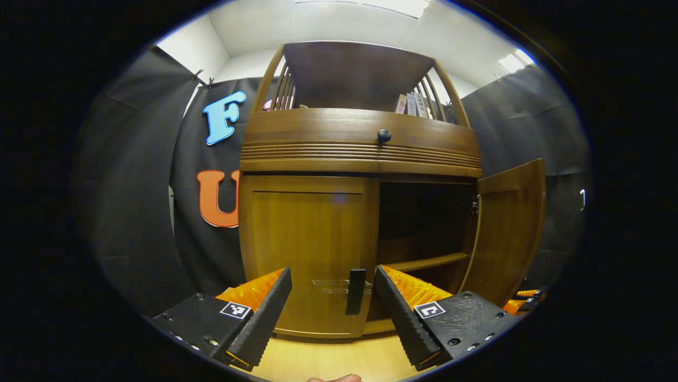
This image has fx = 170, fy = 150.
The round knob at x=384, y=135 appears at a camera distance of 29.5 cm.
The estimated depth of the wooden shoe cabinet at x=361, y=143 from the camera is 30.3 cm.
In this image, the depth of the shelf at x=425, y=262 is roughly 30.2 cm.
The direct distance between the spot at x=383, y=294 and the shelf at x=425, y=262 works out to 25.1 cm.
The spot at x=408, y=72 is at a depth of 52.3 cm.
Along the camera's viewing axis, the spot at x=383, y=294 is 11.4 cm out.
